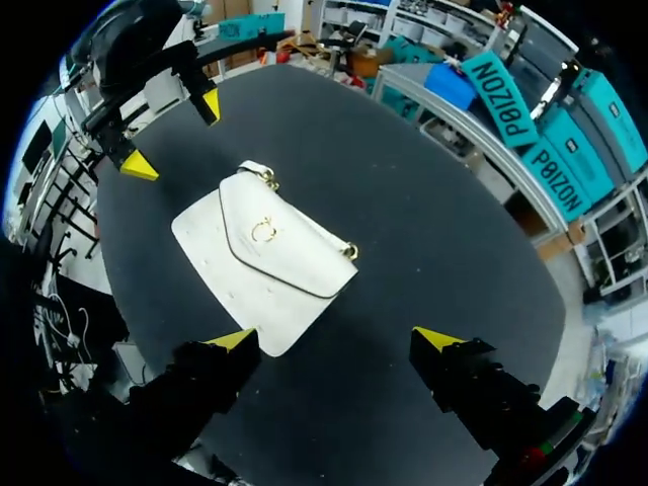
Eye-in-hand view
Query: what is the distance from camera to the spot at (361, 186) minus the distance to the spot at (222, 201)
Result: My estimate is 10.8 cm.
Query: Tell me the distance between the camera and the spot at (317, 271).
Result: Estimated at 20.9 cm.
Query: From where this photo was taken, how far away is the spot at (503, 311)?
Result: About 28.0 cm from the camera.
